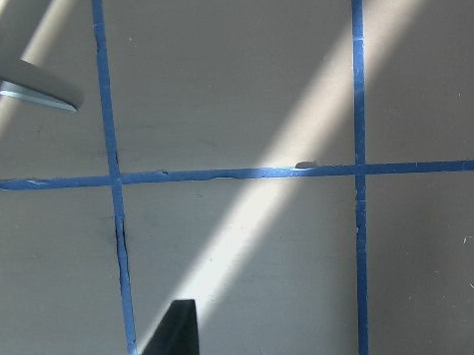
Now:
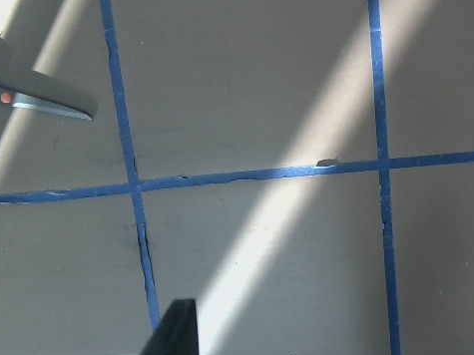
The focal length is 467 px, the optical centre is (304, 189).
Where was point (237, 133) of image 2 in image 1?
[219, 131]
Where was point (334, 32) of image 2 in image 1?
[318, 39]
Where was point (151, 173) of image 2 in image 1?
[132, 166]
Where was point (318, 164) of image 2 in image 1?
[297, 166]
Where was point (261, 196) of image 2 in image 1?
[240, 195]
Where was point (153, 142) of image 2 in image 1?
[135, 136]
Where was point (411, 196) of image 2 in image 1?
[385, 203]
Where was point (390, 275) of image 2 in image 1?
[362, 279]
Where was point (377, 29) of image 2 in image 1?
[360, 38]
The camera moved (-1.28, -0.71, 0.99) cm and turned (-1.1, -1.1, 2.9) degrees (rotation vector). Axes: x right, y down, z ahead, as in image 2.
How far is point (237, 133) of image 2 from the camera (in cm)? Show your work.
In image 1: (219, 131)
Lens distortion: small
Corrected for the turn = (219, 131) rotated by (1.1, 1.1, -2.9) degrees = (225, 126)
Disparity in x = 225 - 237 = -12 px
Pixels from centre = 225 - 304 = -79 px
Depth = (focal length * move right - pixels from centre * move ahead) / disparity = (467 * (-1.28) - (-79) * 0.99) / (-12) = (-597.76 - (-78.21)) / (-12) = -519.55 / (-12) = 43.3 cm
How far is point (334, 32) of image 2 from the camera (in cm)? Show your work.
In image 1: (318, 39)
Lens distortion: small
Corrected for the turn = (318, 39) rotated by (1.1, 1.1, -2.9) degrees = (319, 28)
Disparity in x = 319 - 334 = -15 px
Pixels from centre = 319 - 304 = 15 px
Depth = (focal length * move right - pixels from centre * move ahead) / disparity = (467 * (-1.28) - 15 * 0.99) / (-15) = (-597.76 - 14.85) / (-15) = -612.61 / (-15) = 40.8 cm
